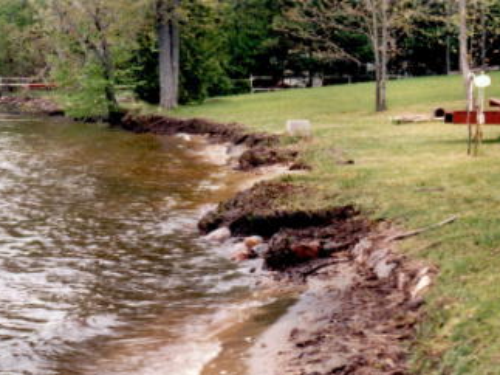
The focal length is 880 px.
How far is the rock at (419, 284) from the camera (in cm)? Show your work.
Endpoints: (430, 273), (411, 299)
Actual span ≈ 32.5 cm
Apparent span = sqrt((430 - 411)^2 + (299 - 273)^2) = 32 px
Distance = focal length * actual span / apparent span = 880 * 32.5 / 32 = 893.8 cm
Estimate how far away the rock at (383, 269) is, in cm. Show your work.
Endpoints: (372, 269), (396, 269)
Actual span ≈ 27.5 cm
Apparent span = 396 - 372 = 24 px
Distance = focal length * actual span / apparent span = 880 * 27.5 / 24 = 1008.3 cm
